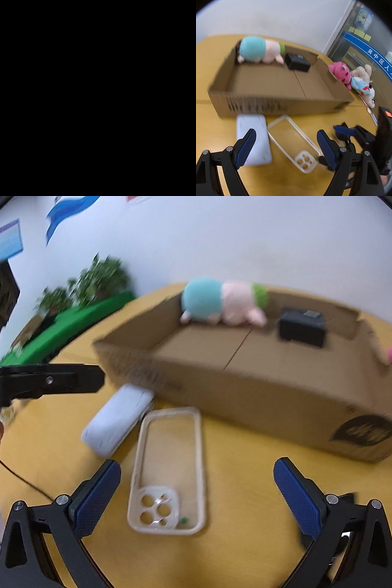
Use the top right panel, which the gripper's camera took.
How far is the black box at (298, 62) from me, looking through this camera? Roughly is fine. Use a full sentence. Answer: The black box at (298, 62) sits 377 mm from the camera.
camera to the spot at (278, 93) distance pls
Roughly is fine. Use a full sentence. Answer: The z-distance from the camera to the spot at (278, 93) is 279 mm.
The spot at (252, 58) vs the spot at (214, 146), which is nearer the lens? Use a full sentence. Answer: The nearer to the camera, of the spot at (252, 58) and the spot at (214, 146), is the spot at (214, 146).
